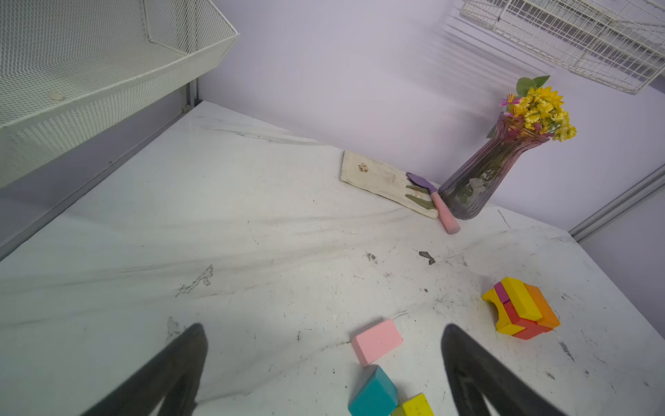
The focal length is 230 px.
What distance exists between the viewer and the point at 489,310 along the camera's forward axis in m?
0.395

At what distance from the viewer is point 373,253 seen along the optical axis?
0.396 meters

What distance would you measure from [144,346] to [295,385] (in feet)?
0.488

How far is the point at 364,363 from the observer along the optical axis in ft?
0.870

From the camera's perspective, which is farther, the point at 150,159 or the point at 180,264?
the point at 150,159

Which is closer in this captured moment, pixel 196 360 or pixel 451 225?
pixel 196 360

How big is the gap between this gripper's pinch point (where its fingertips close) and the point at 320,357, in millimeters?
200

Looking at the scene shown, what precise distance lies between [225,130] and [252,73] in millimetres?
148

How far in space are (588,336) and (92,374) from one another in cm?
72.8

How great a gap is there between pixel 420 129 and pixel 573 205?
549mm

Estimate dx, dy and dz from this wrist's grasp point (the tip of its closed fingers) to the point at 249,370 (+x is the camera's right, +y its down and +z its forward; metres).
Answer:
(-0.076, 0.103, 0.139)

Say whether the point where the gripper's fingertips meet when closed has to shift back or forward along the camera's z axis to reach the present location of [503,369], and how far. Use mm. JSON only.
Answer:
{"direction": "back", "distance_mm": 25}

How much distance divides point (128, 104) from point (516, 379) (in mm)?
292

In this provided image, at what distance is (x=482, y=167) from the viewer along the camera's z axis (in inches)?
19.93

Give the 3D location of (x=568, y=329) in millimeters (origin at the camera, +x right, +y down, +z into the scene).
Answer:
(444, 212, 428)

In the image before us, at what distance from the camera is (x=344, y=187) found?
1.636 ft

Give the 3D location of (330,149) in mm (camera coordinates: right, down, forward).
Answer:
(11, -133, 593)

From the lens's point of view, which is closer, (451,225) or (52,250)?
(52,250)

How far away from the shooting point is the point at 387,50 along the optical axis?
500 millimetres

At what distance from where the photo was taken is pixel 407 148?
2.037 ft

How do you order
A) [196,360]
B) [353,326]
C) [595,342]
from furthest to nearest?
[595,342] → [353,326] → [196,360]

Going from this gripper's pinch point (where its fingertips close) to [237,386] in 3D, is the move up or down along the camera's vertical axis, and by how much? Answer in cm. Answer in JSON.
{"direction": "down", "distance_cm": 11.0}

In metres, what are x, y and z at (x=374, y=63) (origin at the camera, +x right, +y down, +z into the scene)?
(0.106, -0.292, 0.516)

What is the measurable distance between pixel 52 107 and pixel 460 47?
2.032 feet

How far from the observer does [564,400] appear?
324 millimetres

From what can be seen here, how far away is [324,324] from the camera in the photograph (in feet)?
0.947

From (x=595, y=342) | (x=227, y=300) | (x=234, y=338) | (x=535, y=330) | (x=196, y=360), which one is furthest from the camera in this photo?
(x=595, y=342)
